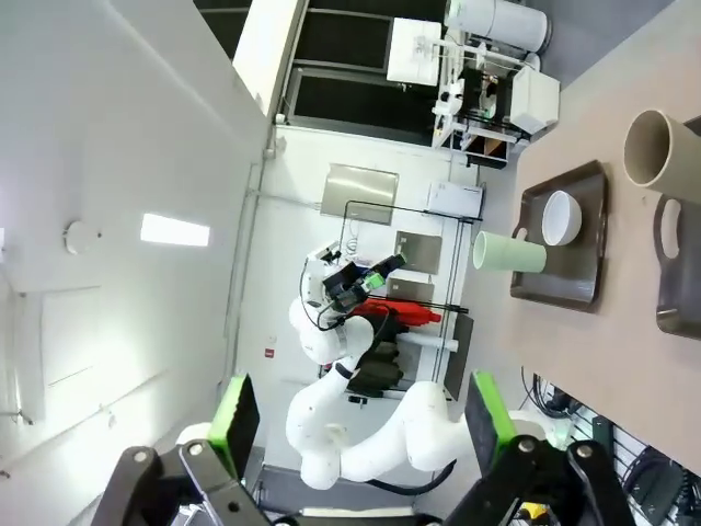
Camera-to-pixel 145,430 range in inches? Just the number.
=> 89.8
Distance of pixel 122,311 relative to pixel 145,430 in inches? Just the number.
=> 35.9
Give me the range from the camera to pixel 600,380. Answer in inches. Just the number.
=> 22.5
